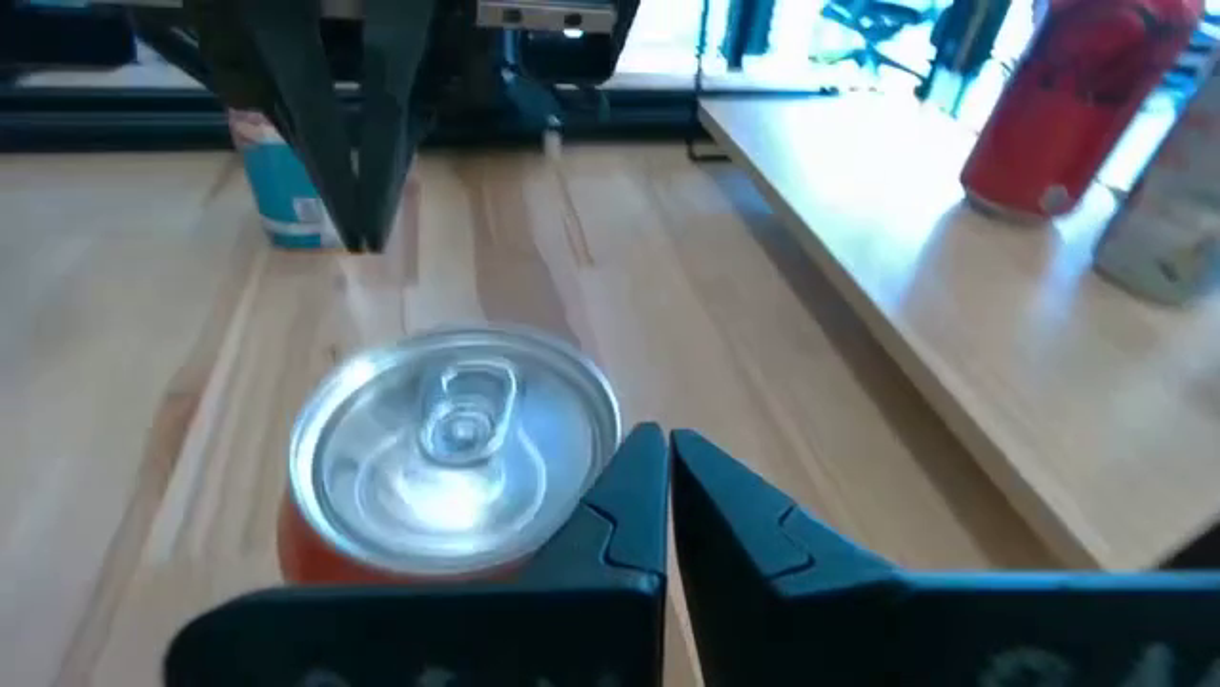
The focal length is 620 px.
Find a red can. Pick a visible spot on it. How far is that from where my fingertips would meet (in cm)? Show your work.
Where the fingertips would meet: at (682, 452), depth ≈ 10.9 cm
Red can: at (1108, 44), depth ≈ 28.9 cm
Forward = object depth - fingertip depth = 28.9 - 10.9 = 18.0 cm
Right of the fingertips ≈ 21.8 cm
Down from the fingertips ≈ -16.1 cm
Straight-line distance = √(forward² + right² + down²) = √(18.0² + 21.8² + (-16.1)²) = 32.5 cm
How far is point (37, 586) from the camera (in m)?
0.199
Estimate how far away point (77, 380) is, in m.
0.267
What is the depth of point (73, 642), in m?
0.187
